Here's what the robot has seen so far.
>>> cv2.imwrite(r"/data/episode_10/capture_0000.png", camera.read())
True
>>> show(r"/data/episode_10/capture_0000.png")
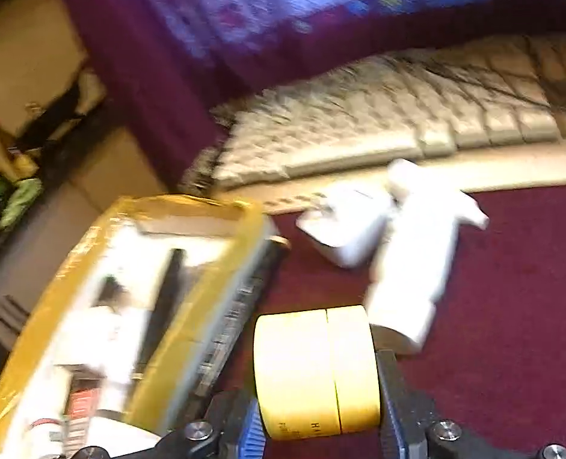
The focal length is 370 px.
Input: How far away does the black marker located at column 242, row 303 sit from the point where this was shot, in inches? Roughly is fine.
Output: 9 inches
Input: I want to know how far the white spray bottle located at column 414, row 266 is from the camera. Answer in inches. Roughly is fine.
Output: 6 inches
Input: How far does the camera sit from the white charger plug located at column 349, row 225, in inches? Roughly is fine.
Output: 8 inches
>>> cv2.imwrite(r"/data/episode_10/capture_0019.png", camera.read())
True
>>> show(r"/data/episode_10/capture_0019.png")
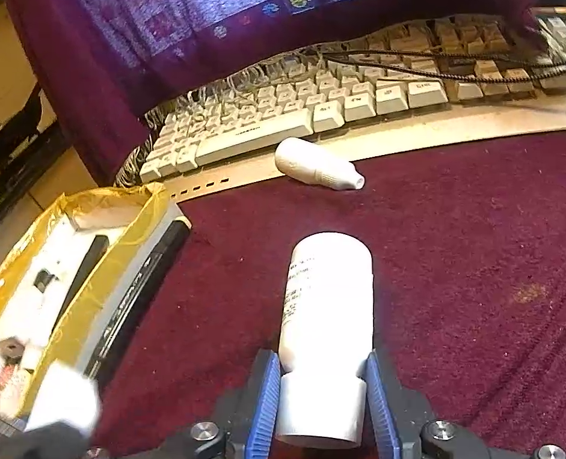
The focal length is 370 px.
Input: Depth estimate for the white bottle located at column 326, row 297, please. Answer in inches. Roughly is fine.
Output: 5 inches
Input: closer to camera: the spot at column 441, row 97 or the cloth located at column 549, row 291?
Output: the cloth located at column 549, row 291
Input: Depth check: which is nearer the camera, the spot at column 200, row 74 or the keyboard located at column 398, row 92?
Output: the keyboard located at column 398, row 92
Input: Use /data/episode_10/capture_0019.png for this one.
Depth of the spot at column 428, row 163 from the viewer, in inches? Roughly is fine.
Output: 8 inches
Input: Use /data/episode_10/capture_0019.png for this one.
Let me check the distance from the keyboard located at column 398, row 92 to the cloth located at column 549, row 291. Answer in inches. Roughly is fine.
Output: 7 inches
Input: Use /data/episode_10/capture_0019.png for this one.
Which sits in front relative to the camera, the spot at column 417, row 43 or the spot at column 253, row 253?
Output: the spot at column 253, row 253
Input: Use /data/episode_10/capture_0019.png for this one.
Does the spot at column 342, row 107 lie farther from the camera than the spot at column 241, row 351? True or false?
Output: true
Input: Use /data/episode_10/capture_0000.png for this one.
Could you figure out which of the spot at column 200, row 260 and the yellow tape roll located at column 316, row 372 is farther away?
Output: the spot at column 200, row 260
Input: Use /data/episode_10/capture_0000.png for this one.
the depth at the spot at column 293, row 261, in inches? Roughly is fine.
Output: 10 inches
